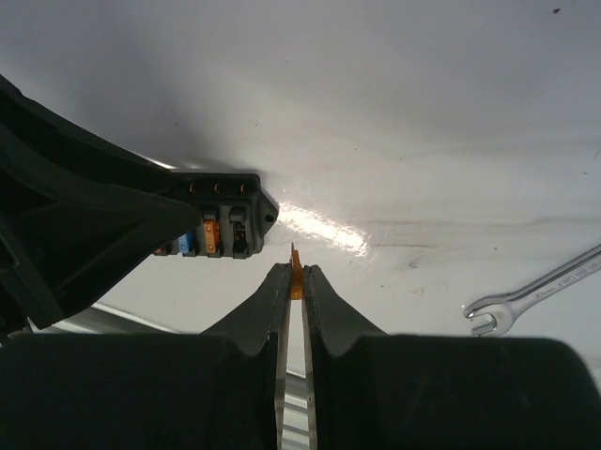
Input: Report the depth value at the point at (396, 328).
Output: 27.8 cm.
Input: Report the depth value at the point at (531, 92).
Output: 19.2 cm.
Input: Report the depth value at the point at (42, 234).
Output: 13.5 cm.
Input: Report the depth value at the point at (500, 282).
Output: 25.0 cm.
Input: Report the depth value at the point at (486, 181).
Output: 21.7 cm.
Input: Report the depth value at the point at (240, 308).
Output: 9.5 cm.
